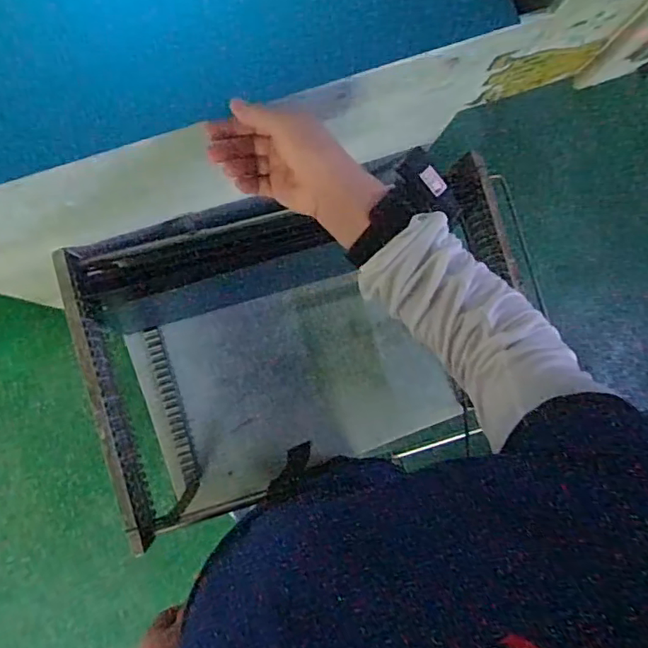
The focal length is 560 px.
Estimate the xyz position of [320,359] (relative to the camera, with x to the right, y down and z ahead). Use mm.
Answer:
(-7, 64, 1018)

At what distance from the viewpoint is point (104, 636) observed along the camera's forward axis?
1.38m

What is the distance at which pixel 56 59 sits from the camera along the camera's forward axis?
0.55m

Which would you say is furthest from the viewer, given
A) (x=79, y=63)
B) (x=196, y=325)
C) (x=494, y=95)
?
(x=196, y=325)

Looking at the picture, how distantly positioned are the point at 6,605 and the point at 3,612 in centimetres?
1.6

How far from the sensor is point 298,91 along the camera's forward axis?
56.7 cm

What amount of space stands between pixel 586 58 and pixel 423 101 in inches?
9.24

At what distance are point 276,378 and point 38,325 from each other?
2.493 feet

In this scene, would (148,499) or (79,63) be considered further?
(148,499)

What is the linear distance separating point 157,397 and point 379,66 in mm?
659

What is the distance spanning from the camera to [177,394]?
982mm

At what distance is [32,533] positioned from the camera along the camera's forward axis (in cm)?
141.8

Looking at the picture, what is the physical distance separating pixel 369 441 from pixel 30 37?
757mm

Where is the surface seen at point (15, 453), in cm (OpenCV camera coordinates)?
(-78.9, 33.3, 143.0)

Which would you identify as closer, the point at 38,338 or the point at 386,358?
the point at 386,358

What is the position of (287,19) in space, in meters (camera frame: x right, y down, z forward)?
(-0.036, -0.303, 0.556)

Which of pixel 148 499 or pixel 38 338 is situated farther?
pixel 38 338

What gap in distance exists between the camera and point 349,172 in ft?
1.56

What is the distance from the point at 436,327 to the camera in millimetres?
483

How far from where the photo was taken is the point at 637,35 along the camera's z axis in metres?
0.68

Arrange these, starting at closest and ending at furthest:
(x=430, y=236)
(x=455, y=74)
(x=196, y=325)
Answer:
(x=430, y=236), (x=455, y=74), (x=196, y=325)

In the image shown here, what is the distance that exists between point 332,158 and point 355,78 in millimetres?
145

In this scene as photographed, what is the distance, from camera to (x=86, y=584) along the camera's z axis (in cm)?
140.0
